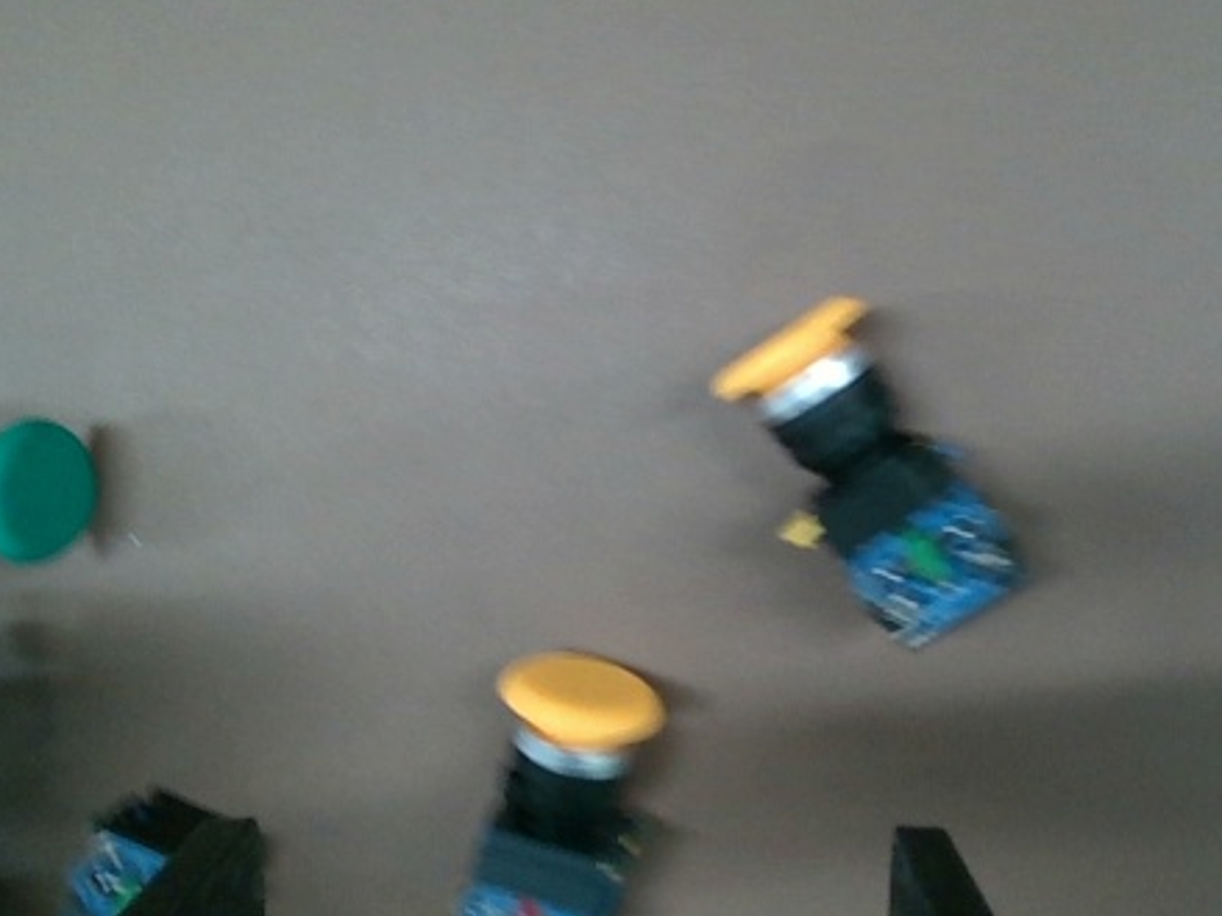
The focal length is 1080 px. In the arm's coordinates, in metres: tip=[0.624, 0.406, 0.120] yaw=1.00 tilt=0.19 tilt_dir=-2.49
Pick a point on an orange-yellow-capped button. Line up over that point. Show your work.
Orange-yellow-capped button: pixel (580, 703)
Where the gripper would land: (695, 663)
Gap right in the image ≈ -0.024 m
Gap up in the image ≈ -0.005 m
Image right, in the arm's axes = (cos(yaw), sin(yaw)) = (cos(1.00), sin(1.00)) = (0.540, 0.841)
Image up, in the arm's axes = (-sin(yaw), cos(yaw)) = (-0.841, 0.540)
Move = gap right × image right + gap up × image up = -0.024 × (0.540, 0.841) + (-0.005) × (-0.841, 0.540) = (-0.009, -0.023) m
Target = tip + move = (0.624, 0.406) + (-0.009, -0.023) = (0.615, 0.383) m
Distance to move = √((-0.009)² + (-0.023)²) = 0.025 m
Lined up to begin with (within 0.02 m)? 0.025 ≥ 0.02, so no
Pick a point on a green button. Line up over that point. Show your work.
Green button: pixel (34, 488)
Where the gripper would land: (695, 663)
Gap right in the image ≈ -0.174 m
Gap up in the image ≈ 0.047 m
Image right, in the arm's axes = (cos(yaw), sin(yaw)) = (cos(1.00), sin(1.00)) = (0.540, 0.841)
Image up, in the arm's axes = (-sin(yaw), cos(yaw)) = (-0.841, 0.540)
Move = gap right × image right + gap up × image up = -0.174 × (0.540, 0.841) + 0.047 × (-0.841, 0.540) = (-0.133, -0.121) m
Target = tip + move = (0.624, 0.406) + (-0.133, -0.121) = (0.491, 0.285) m
Distance to move = √((-0.133)² + (-0.121)²) = 0.180 m
Lined up to begin with (within 0.02 m)? 0.180 ≥ 0.02, so no
